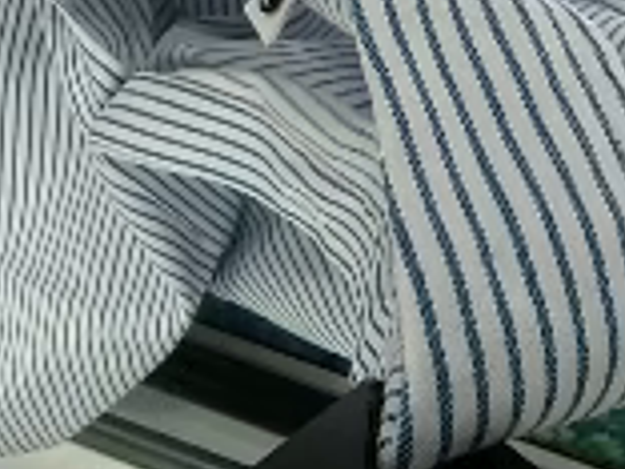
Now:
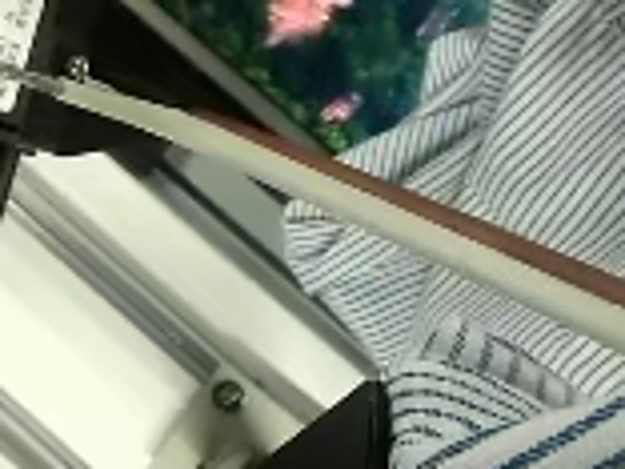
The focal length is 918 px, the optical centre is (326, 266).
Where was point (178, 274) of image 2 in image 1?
out of view
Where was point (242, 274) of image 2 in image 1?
[96, 458]
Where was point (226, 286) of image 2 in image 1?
out of view
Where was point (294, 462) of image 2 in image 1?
on the gripper
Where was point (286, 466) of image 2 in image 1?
on the gripper
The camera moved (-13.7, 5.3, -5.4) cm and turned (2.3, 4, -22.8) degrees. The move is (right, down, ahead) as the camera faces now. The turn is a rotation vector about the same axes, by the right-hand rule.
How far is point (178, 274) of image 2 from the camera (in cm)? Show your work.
Match in image 1: out of view, so can't triangulate
Depth by eye ≈ 52.6 cm
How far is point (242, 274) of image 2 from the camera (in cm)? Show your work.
Match in image 1: (96, 458)
Lens distortion: small
Corrected for the turn = (96, 458) rotated by (-2.3, -4, 22.8) degrees = (-40, 380)
Shift in x = -40 − 242 = -282 px
Pixels from centre = -40 − 326 = -366 px
Depth = (focal length × move right − pixels from centre × move ahead) ÷ shift = (918 × (-13.7) − (-366) × (-5.4)) ÷ (-282) = (-12576.6 − 1976.4) ÷ (-282) = -14553 ÷ (-282) = 51.6 cm
